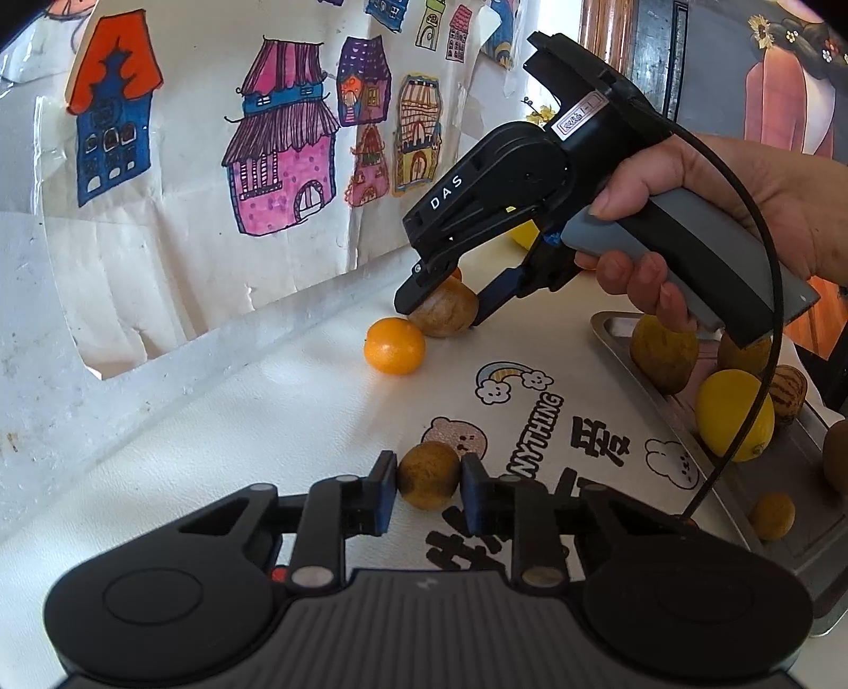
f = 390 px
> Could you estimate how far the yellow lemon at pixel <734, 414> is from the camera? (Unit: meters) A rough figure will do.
Around 0.18 meters.
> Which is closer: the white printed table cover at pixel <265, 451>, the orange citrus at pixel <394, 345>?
The white printed table cover is the nearer one.
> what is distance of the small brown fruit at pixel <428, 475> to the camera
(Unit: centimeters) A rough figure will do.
Its depth is about 14 centimeters.
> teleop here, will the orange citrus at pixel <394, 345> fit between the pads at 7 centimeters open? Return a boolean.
true
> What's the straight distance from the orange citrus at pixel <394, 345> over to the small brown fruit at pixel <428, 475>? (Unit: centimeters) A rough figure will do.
Just about 10 centimeters.
